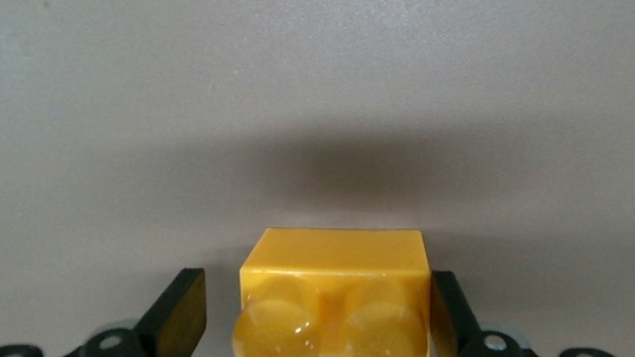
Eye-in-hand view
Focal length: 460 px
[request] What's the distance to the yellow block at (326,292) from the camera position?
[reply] Along the camera's viewing axis, the yellow block at (326,292) is 14.6cm out.
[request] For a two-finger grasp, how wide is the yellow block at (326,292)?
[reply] The yellow block at (326,292) is roughly 5.8cm across.
